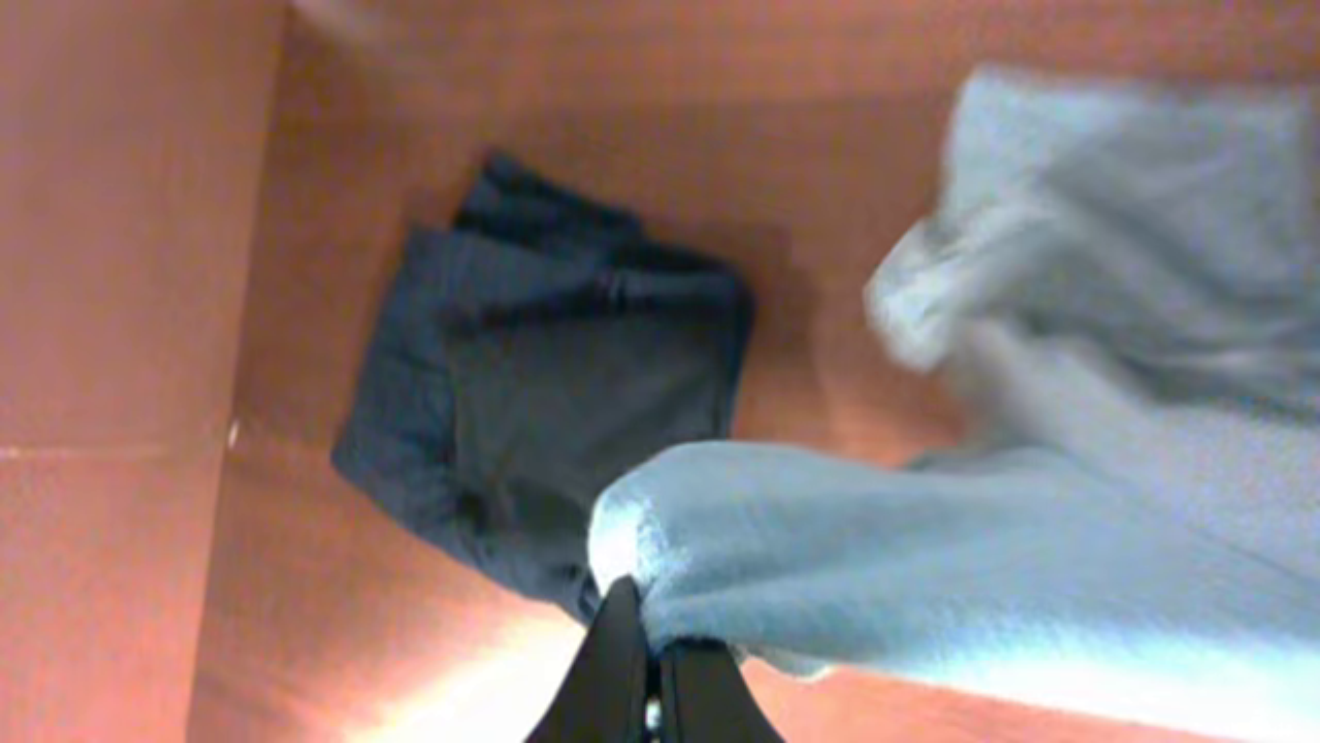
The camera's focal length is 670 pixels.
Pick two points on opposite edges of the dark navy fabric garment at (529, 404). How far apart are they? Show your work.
Real size ≈ 25.0 cm
Endpoints: (449, 553), (632, 216)
Size in pixels = √((632 − 449)² + (553 − 216)²) = 383 px
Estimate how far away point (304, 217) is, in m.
0.57
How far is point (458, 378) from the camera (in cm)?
41.2
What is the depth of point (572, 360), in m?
0.39
